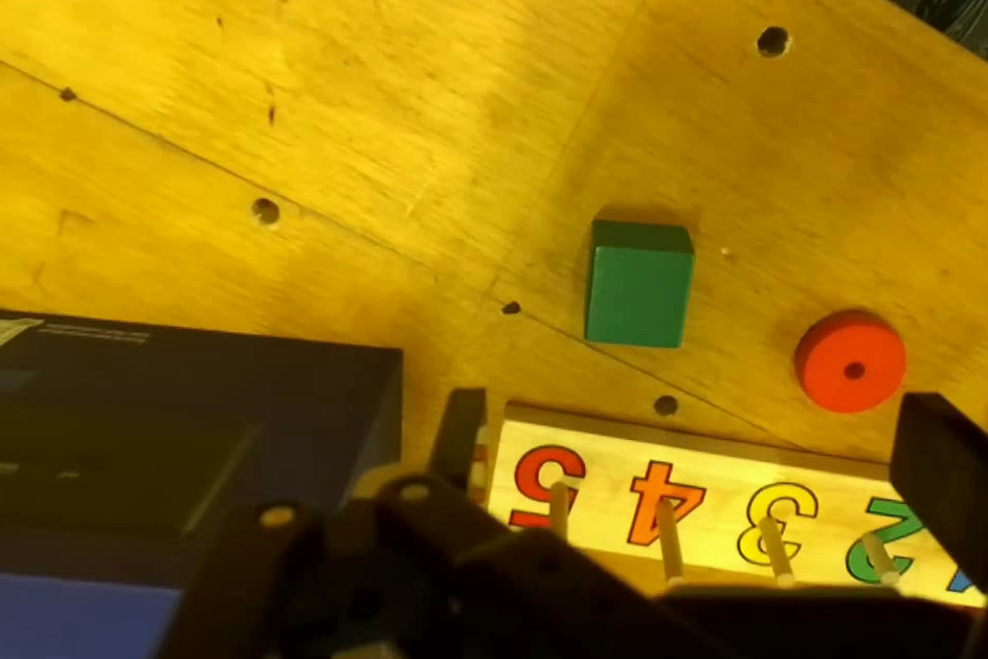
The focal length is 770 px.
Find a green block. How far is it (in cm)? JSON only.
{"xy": [641, 287], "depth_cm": 24.0}
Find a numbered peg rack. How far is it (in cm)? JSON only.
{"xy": [720, 521], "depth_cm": 29.5}
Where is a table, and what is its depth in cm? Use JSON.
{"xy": [381, 72], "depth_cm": 24.0}
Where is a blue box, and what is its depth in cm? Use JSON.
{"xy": [86, 502], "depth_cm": 19.3}
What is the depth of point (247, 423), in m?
0.23
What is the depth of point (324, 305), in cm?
27.6
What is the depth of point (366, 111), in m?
0.24
